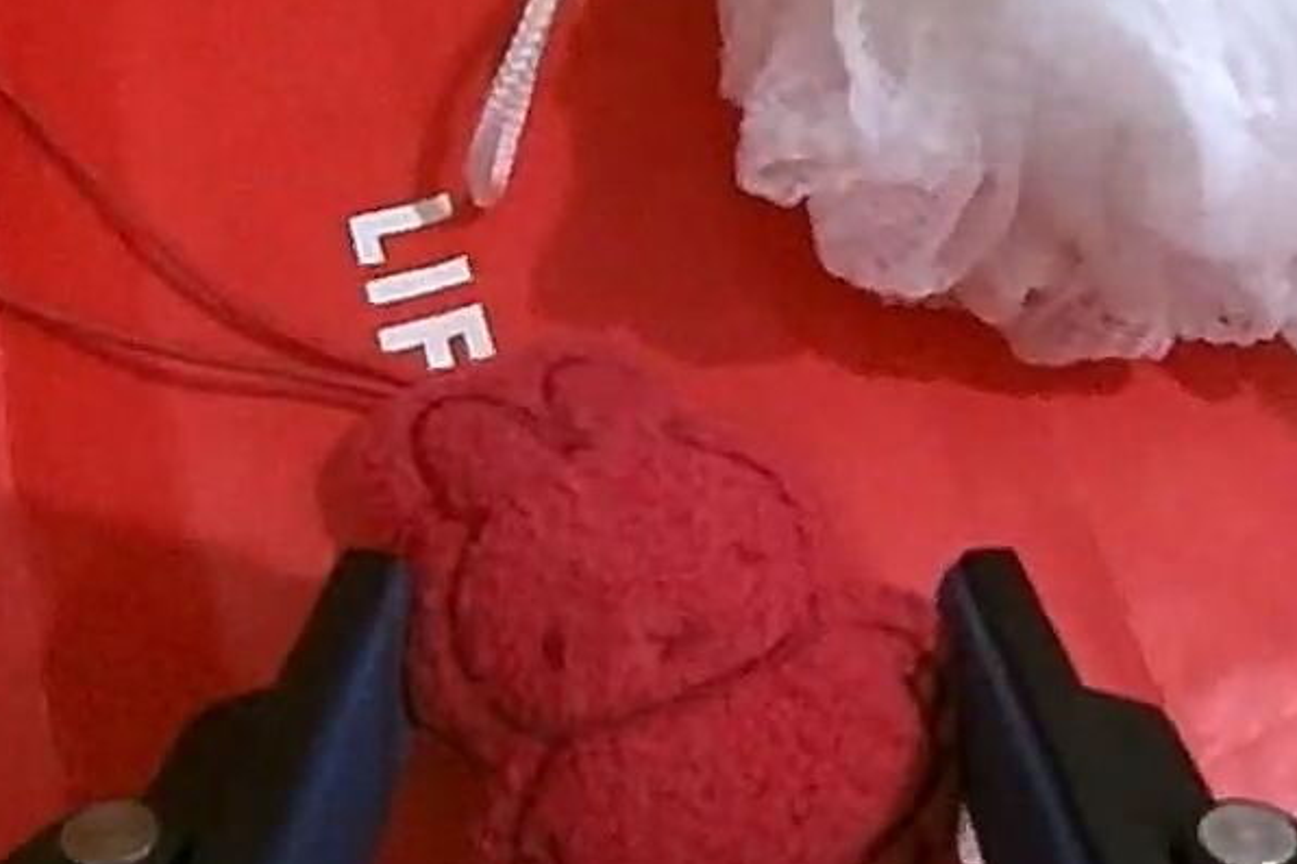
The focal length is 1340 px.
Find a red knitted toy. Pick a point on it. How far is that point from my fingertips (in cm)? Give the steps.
Where the fingertips would meet: pixel (671, 593), depth ≈ 13.1 cm
Red knitted toy: pixel (673, 741), depth ≈ 9.9 cm
Ahead = object depth - fingertip depth = 9.9 - 13.1 = -3.2 cm
Right of the fingertips ≈ 0.0 cm
Down from the fingertips ≈ 0.4 cm
Straight-line distance = √(ahead² + right² + down²) = √((-3.2)² + 0.0² + 0.4²) = 3.2 cm
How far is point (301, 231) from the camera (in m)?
0.159
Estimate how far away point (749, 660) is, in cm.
10.2
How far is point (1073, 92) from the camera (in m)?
0.107
